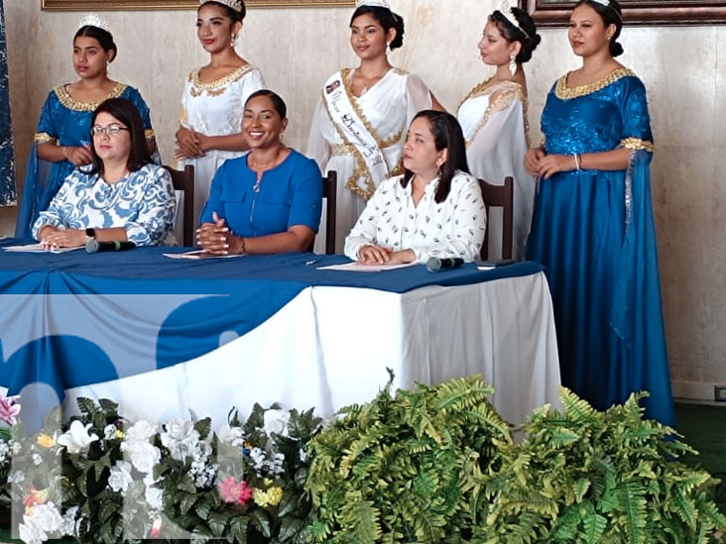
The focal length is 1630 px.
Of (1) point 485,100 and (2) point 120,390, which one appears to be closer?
(2) point 120,390

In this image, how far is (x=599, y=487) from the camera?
4.09 metres

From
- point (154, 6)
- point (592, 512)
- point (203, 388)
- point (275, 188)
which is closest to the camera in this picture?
point (592, 512)

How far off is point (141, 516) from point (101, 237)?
1459mm

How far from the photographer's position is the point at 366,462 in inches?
167

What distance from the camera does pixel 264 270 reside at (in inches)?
200

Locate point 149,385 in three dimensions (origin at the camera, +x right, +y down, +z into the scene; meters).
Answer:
(-0.66, 0.36, 5.04)

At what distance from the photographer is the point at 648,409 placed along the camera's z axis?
21.0 feet

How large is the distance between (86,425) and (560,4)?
3.52 metres

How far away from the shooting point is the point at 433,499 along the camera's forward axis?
13.9 feet

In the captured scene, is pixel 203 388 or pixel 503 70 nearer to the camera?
pixel 203 388

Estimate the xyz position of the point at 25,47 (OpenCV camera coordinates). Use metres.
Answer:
(-1.82, -1.21, 8.66)

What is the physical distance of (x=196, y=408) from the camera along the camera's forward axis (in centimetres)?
497

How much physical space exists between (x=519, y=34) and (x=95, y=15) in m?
2.85

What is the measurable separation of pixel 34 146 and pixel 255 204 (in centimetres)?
167

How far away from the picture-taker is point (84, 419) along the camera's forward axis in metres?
4.87

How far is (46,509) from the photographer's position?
477 centimetres

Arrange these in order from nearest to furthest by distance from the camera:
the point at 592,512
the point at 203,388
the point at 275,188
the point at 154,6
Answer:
the point at 592,512 < the point at 203,388 < the point at 275,188 < the point at 154,6

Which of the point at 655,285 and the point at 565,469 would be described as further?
the point at 655,285

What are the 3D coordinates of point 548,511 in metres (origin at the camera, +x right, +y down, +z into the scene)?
(0.46, 0.59, 4.06)

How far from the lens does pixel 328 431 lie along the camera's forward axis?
4.34m

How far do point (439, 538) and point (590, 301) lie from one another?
2322 millimetres

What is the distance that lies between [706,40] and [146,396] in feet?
11.3
